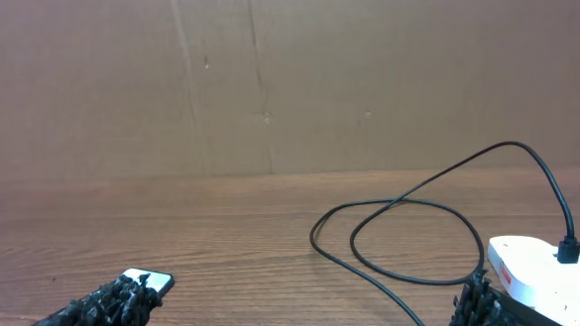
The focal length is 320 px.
Query: Right or left: which way to slide the gripper toward the socket at pixel (545, 272)?
A. left
B. right
Result: B
Query: How far past the fingertips, in the pointing direction, is the socket at pixel (545, 272)?
A. 86mm
B. 338mm
C. 136mm
D. 215mm
Result: C
